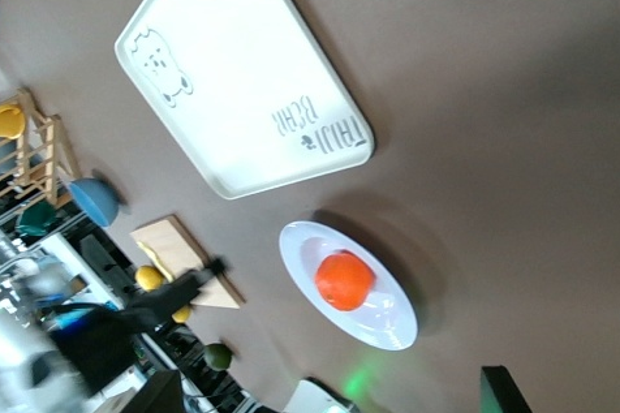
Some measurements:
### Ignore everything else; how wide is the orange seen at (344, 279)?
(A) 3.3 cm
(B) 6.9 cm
B

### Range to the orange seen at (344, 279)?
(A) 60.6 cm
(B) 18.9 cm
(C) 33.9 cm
A

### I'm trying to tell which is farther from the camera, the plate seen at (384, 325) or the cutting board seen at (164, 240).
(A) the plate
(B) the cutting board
B

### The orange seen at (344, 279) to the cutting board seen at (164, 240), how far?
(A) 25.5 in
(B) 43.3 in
A

